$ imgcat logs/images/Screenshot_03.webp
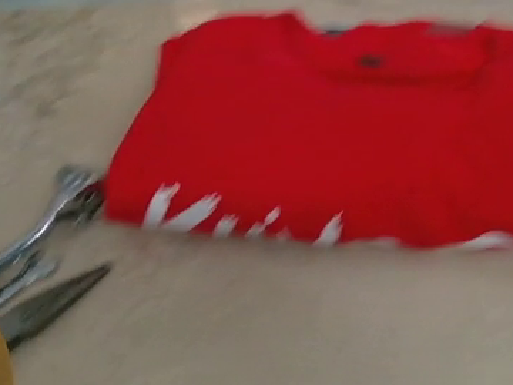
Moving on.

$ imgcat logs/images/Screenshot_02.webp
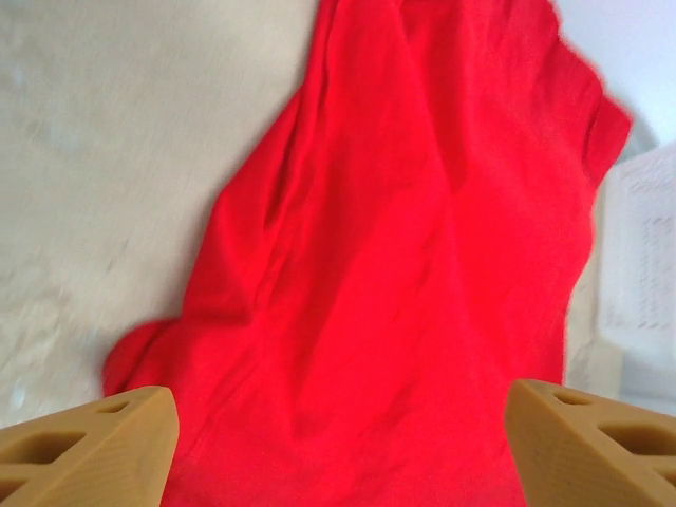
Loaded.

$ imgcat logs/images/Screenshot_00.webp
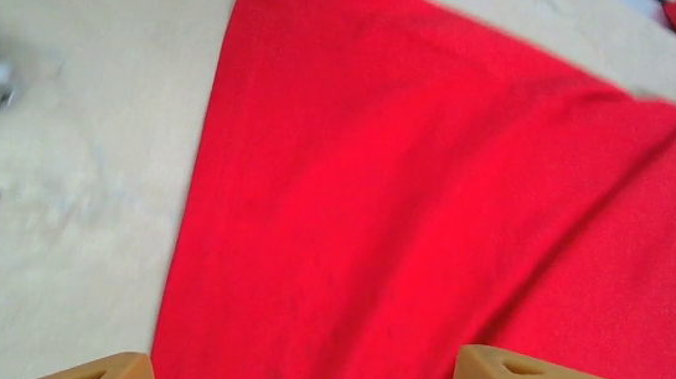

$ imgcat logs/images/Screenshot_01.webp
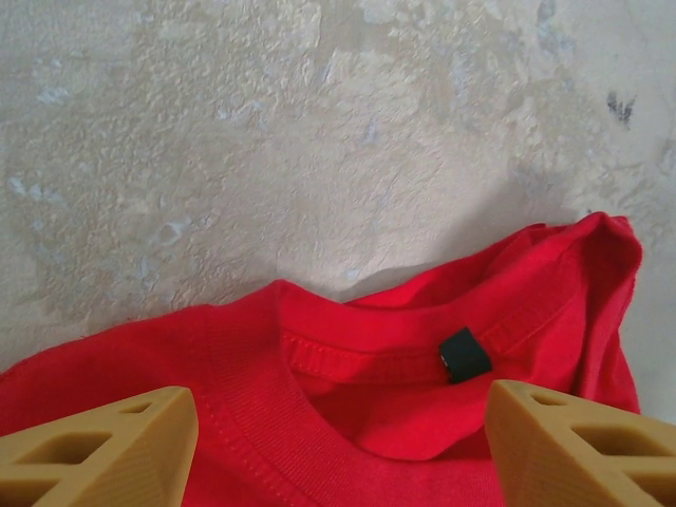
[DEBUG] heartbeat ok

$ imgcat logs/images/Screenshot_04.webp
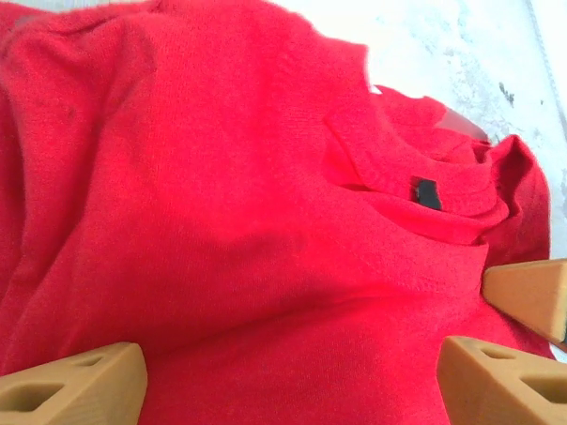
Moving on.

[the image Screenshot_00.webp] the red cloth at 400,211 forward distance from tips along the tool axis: 7 in
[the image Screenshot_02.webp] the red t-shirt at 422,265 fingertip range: 8 in
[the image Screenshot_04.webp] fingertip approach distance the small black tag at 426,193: 3 in
